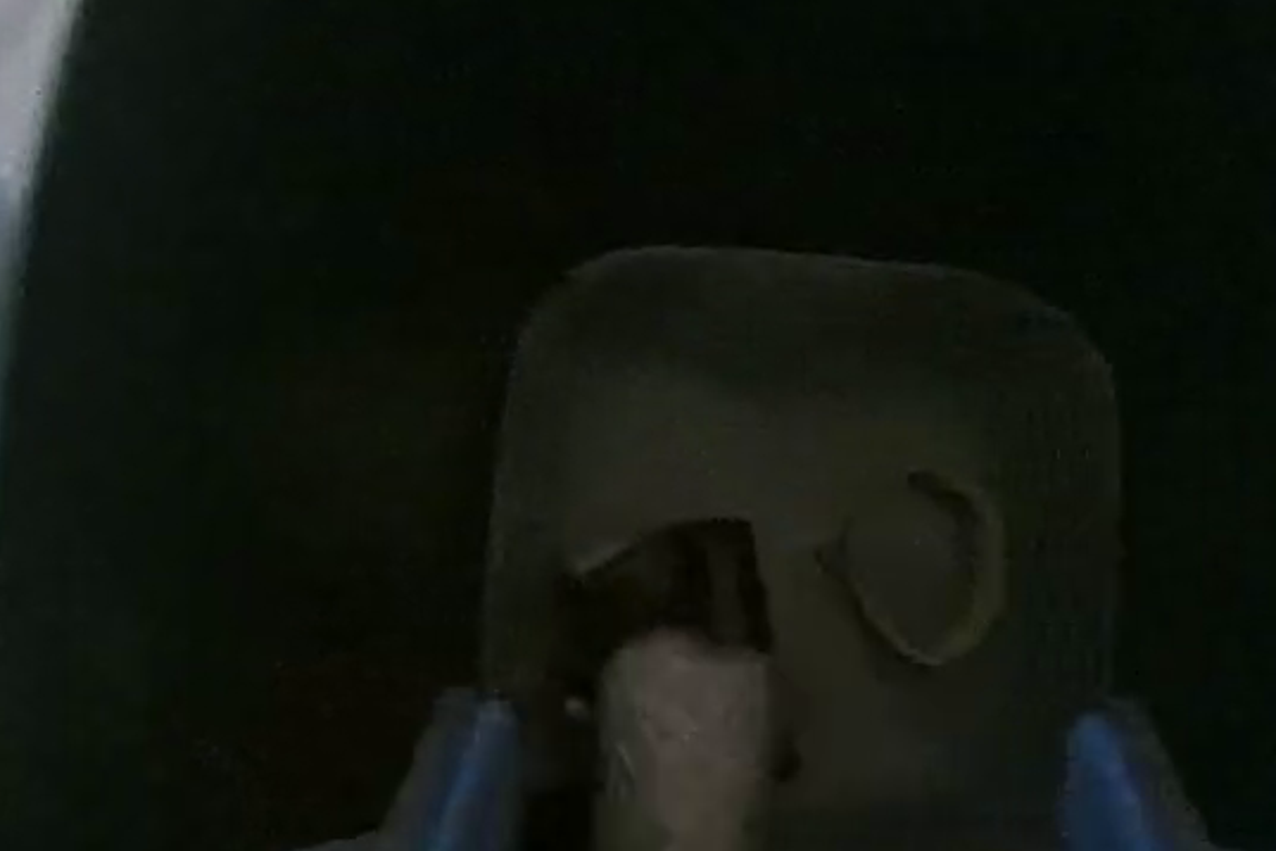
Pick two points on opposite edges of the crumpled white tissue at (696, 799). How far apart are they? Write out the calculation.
Real size ≈ 4.2 cm
Edges: (592, 799), (766, 799)
Size in the image = 766 − 592 = 174 px
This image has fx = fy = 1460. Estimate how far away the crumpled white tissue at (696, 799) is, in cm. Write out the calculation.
Distance from the camera = focal length × real size ÷ size in the image = 1460 × 4.2 ÷ 174 = 35.2 cm
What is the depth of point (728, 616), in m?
0.379
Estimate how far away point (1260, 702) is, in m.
0.316
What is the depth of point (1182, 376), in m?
0.371
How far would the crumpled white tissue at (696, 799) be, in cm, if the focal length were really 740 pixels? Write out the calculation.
Distance from the camera = focal length × real size ÷ size in the image = 740 × 4.2 ÷ 174 = 17.9 cm
